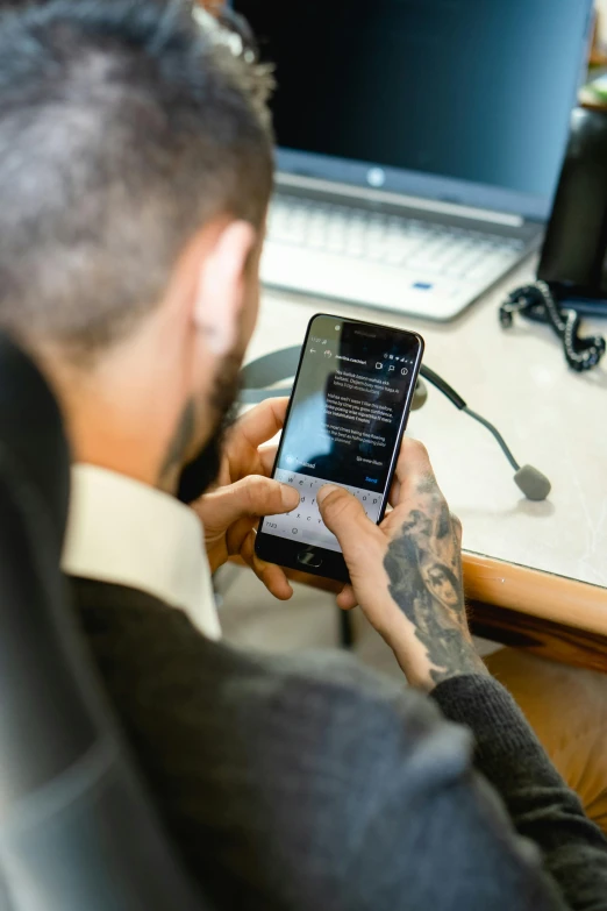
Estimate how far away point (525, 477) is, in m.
0.841
